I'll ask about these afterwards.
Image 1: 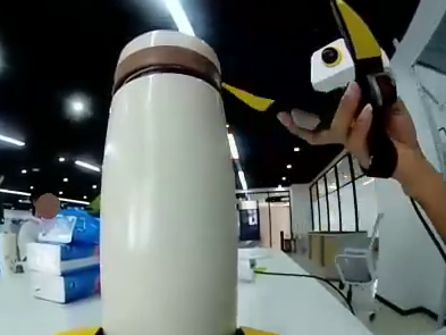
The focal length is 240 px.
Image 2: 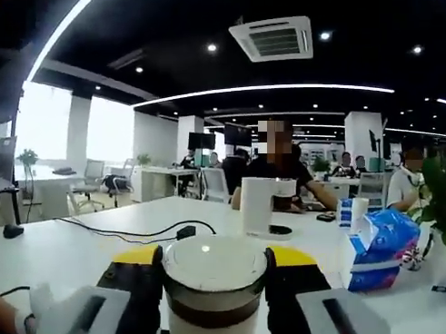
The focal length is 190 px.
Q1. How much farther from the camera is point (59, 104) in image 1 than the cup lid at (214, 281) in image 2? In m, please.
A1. 2.85

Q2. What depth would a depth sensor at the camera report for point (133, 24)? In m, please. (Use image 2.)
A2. 2.08

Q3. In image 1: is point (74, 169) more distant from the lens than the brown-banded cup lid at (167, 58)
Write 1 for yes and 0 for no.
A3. 1

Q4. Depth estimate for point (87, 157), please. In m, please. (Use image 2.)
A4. 4.13

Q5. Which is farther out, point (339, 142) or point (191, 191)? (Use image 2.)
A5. point (339, 142)

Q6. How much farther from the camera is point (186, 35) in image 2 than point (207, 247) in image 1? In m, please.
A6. 2.42

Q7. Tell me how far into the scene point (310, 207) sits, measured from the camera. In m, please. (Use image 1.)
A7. 6.39

